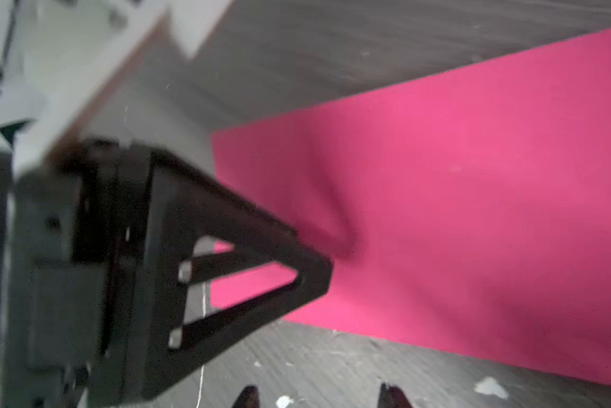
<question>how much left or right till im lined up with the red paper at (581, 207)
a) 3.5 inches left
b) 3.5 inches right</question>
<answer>b</answer>
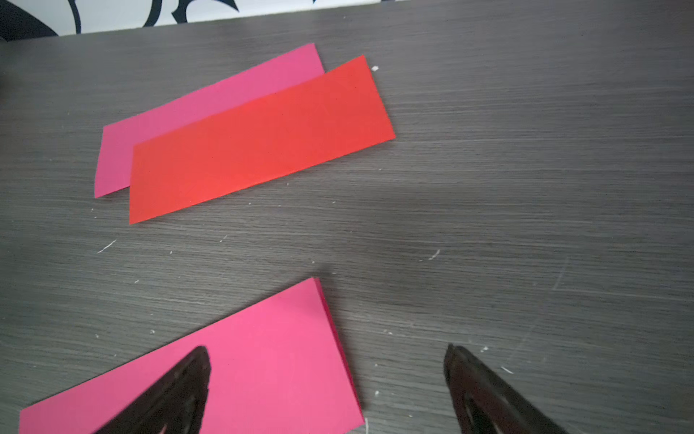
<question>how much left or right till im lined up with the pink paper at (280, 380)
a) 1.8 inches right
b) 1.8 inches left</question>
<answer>b</answer>
